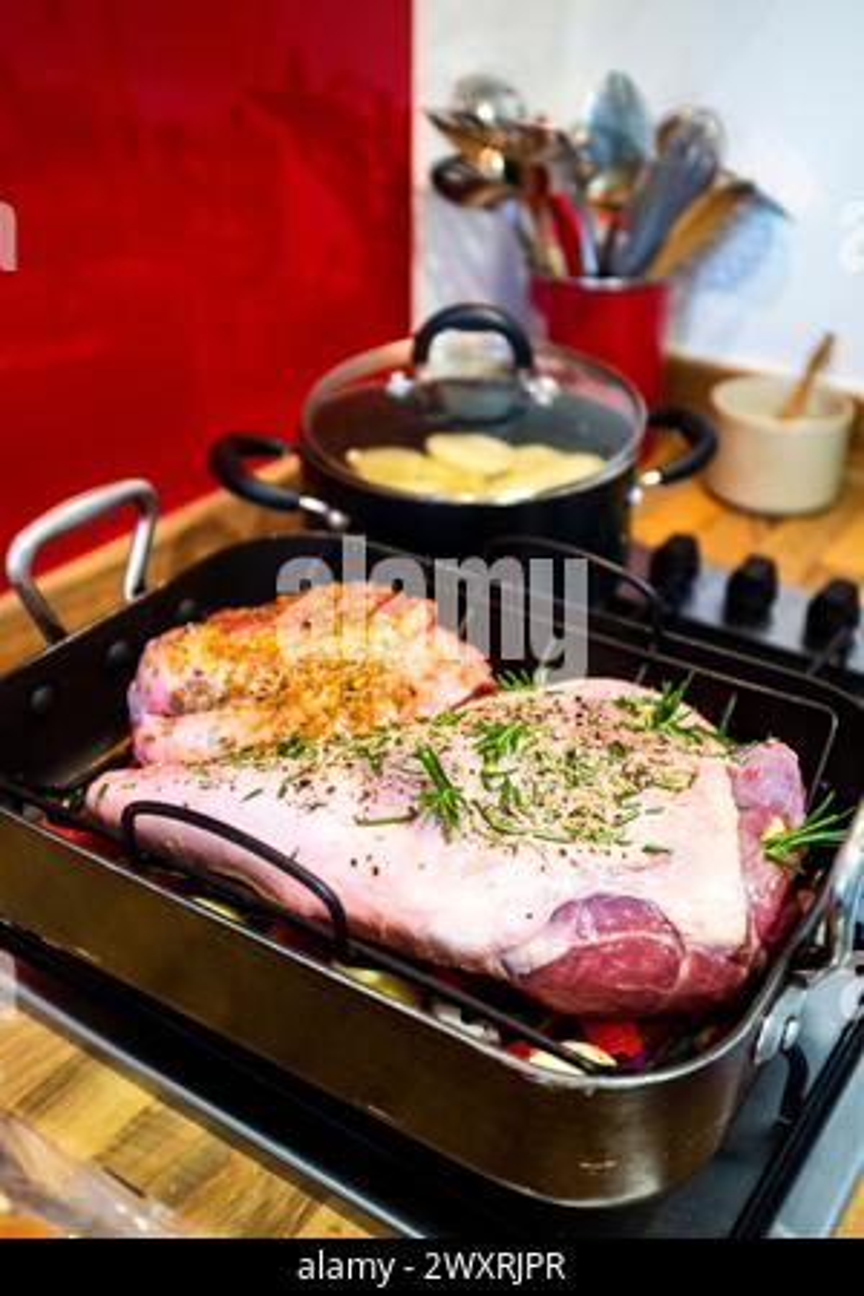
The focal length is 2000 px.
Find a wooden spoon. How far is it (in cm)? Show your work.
Location: (701, 226)
Edges: (646, 277), (747, 182)
Apparent size = sqrt((747 - 646)^2 + (277 - 182)^2) = 139 px
Real size ≈ 10.7 cm
Distance = focal length * real size / apparent size = 2000 * 10.7 / 139 = 154.0 cm
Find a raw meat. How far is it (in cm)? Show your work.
Location: (516, 842)
Edges: (90, 796), (787, 871)
Apparent size = sqrt((787 - 90)^2 + (871 - 796)^2) = 701 px
Real size ≈ 35.6 cm
Distance = focal length * real size / apparent size = 2000 * 35.6 / 701 = 101.6 cm
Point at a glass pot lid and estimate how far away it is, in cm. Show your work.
Location: (473, 413)
Edges: (303, 413), (643, 419)
Apparent size = sqrt((643 - 303)^2 + (419 - 413)^2) = 340 px
Real size ≈ 23.0 cm
Distance = focal length * real size / apparent size = 2000 * 23.0 / 340 = 135.3 cm
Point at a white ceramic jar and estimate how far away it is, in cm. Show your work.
Location: (779, 447)
Edges: (718, 424), (842, 470)
Apparent size = sqrt((842 - 718)^2 + (470 - 424)^2) = 132 px
Real size ≈ 10.1 cm
Distance = focal length * real size / apparent size = 2000 * 10.1 / 132 = 153.0 cm
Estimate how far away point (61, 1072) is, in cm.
107.6
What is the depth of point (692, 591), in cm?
141.7
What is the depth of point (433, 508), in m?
1.233
